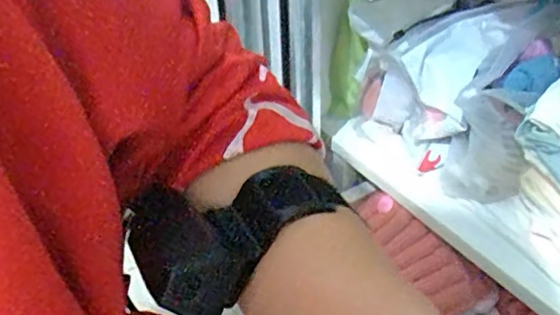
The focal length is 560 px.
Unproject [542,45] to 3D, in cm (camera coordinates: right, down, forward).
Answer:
(26.2, -11.5, 53.1)

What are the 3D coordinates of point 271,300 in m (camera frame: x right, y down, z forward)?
(-0.003, 0.064, 0.254)

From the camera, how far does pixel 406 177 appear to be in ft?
1.895

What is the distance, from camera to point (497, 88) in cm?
48.7

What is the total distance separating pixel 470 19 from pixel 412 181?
17.9cm

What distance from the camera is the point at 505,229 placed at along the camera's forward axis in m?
0.500

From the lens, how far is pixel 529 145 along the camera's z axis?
47.5 cm

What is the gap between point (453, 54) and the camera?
1.756ft

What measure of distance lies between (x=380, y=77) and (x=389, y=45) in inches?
2.11

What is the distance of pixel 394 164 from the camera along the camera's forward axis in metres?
0.588

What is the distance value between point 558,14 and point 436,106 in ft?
0.525

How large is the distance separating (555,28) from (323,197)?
399 mm

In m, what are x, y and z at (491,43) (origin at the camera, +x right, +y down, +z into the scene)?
(0.214, -0.117, 0.548)

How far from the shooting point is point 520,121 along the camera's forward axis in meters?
0.486

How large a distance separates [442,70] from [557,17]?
0.135 metres

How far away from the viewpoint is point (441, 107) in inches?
21.14

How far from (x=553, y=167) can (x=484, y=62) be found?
0.127 m

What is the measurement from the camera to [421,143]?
0.555m
